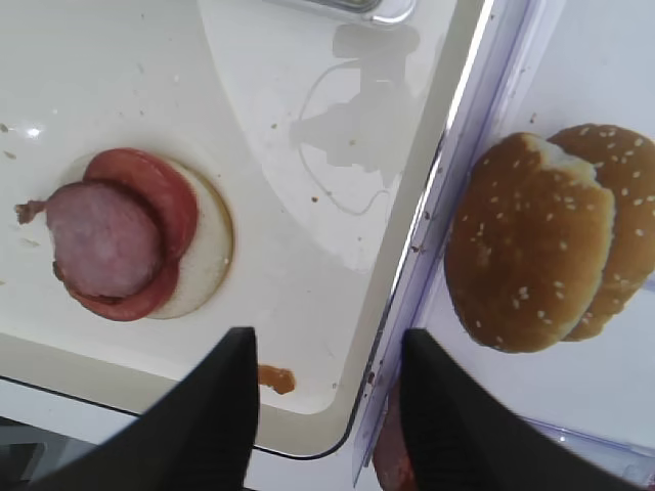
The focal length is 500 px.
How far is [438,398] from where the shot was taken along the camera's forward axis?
86 mm

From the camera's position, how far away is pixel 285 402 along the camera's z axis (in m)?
0.30

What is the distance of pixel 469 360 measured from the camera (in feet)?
0.91

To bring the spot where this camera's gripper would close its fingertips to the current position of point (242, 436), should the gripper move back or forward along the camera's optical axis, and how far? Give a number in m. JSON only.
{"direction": "back", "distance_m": 0.018}

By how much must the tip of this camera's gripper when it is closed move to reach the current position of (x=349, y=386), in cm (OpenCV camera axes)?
(1.1, 5.6, 16.6)

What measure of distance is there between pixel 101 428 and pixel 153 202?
0.18 m

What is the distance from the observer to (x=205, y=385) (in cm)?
8.9

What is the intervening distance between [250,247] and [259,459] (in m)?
0.15

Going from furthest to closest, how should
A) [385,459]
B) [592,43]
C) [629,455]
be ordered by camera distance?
[629,455]
[385,459]
[592,43]

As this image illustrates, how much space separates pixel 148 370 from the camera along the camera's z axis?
29.9cm

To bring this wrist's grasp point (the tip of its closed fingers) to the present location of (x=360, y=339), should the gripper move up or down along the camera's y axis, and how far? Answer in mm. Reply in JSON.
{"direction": "down", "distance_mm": 27}

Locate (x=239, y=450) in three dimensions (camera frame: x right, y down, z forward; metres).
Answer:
(-0.018, 0.044, 0.101)

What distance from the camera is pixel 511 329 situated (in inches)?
6.78

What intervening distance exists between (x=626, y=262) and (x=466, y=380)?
104 millimetres

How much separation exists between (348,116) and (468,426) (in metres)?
0.18

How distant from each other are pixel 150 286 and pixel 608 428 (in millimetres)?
259

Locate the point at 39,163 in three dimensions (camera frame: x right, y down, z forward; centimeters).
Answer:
(-15.0, -3.4, 25.9)

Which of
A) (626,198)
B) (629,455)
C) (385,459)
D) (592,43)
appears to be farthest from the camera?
(629,455)

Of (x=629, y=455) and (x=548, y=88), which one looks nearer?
(x=548, y=88)

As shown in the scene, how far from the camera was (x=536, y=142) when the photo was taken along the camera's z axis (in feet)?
0.60

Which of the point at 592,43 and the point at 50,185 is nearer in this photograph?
the point at 592,43

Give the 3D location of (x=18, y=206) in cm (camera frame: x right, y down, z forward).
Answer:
(-16.6, -1.3, 26.9)

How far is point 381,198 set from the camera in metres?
0.25

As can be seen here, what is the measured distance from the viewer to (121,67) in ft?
0.78

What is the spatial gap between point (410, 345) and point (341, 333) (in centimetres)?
17.2

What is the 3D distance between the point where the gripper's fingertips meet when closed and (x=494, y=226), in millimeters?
90

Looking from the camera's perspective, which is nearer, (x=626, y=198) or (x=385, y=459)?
(x=626, y=198)
